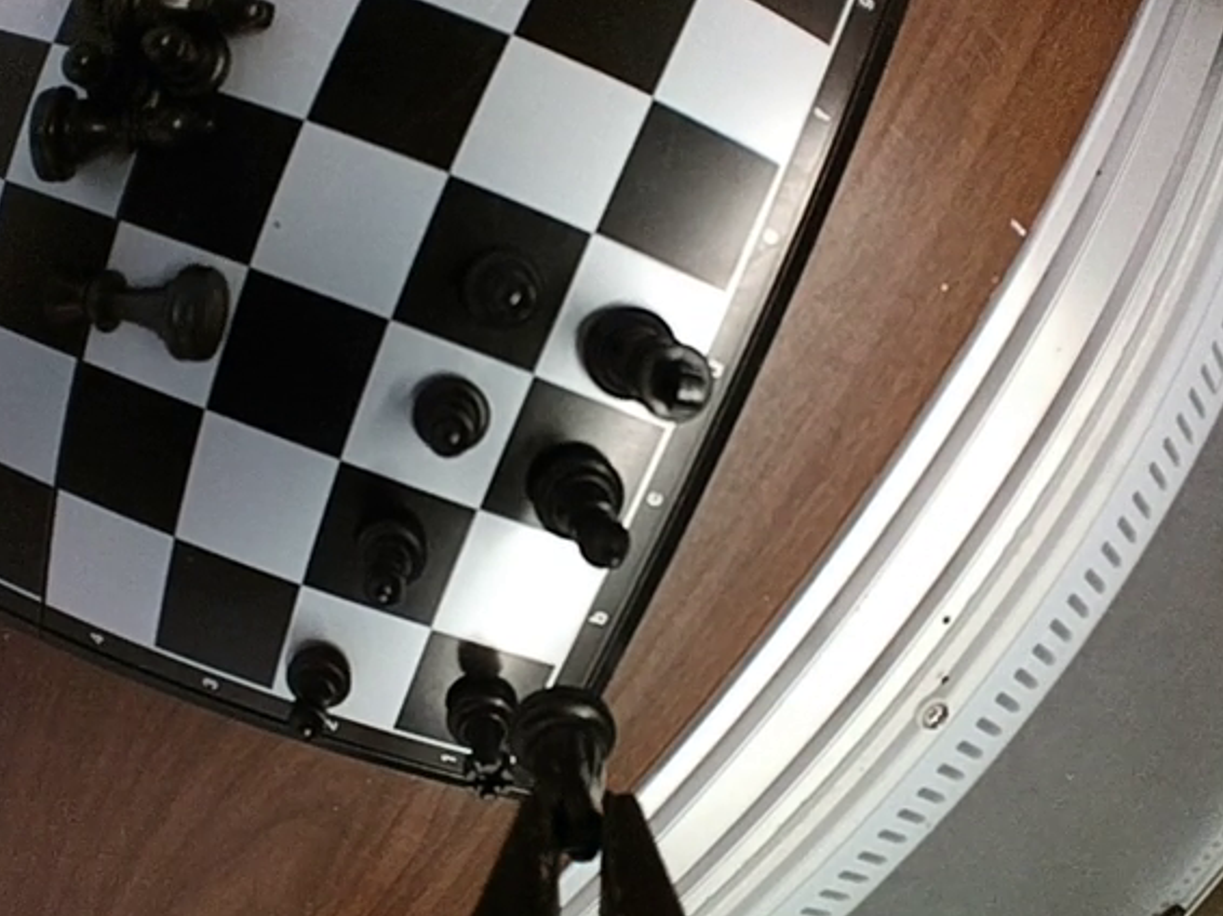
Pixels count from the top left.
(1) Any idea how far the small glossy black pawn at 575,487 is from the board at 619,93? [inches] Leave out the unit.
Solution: 3.2
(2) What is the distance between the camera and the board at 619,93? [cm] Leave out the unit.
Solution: 13.6
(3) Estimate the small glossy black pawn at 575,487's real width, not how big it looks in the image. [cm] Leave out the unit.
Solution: 1.7
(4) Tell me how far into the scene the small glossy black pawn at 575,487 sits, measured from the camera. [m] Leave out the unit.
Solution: 0.146
